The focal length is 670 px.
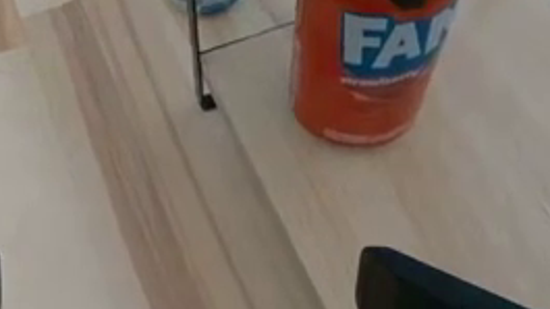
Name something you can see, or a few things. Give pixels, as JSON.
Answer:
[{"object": "red can", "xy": [378, 11]}]

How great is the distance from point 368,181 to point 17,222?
0.20 meters

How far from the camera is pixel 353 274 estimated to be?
0.32 metres

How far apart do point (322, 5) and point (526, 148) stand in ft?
0.47

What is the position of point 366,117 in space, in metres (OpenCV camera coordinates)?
(0.040, -0.017, 0.329)

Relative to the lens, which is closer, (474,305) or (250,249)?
(474,305)

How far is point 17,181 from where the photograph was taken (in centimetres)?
39.0

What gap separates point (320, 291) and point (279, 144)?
0.08 metres

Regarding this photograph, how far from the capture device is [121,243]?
1.223 feet

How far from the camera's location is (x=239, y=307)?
35.7 centimetres

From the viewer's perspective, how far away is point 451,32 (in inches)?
15.80

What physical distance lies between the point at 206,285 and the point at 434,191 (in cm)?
12.5

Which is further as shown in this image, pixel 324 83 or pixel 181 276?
pixel 181 276

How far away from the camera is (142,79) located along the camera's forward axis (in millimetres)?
434

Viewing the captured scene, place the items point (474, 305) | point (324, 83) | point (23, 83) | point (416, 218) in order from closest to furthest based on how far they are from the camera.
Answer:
point (474, 305) → point (324, 83) → point (416, 218) → point (23, 83)

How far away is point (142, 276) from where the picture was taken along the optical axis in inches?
14.30

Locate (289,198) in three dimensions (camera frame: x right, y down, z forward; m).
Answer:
(0.005, 0.022, 0.344)

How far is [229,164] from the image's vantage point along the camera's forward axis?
40.4 cm
